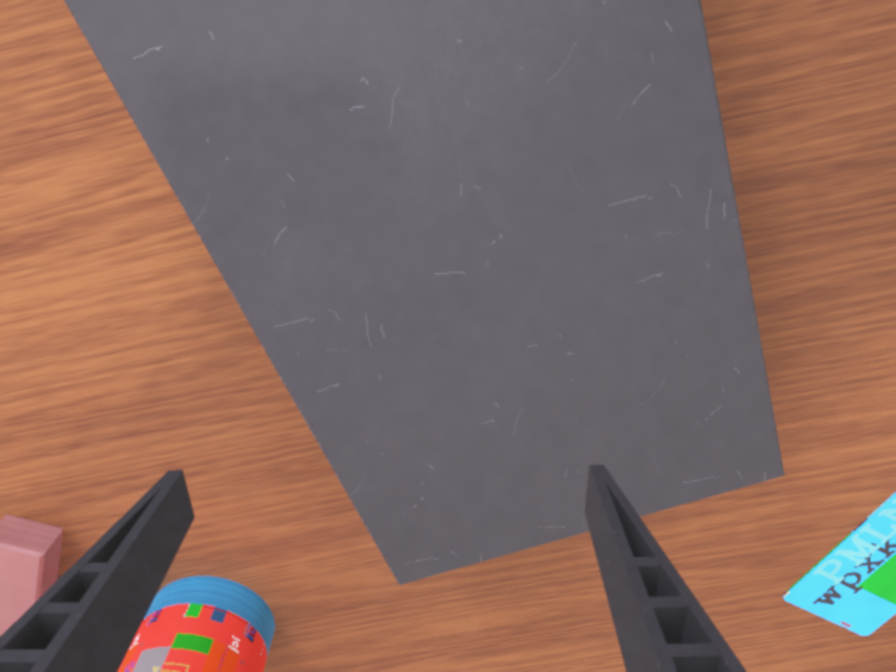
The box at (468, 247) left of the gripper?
Nope
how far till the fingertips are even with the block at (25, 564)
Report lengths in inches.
Approx. 3.5 in
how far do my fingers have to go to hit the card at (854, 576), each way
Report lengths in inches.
Right: 7.6 in, down: 5.4 in, forward: 4.3 in
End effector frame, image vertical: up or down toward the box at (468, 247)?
Up
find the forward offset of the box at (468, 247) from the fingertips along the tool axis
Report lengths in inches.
Approx. 2.4 in
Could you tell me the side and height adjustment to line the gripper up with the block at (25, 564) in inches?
Left: 6.3 in, down: 4.4 in
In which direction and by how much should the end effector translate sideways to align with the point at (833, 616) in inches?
Right: 7.6 in
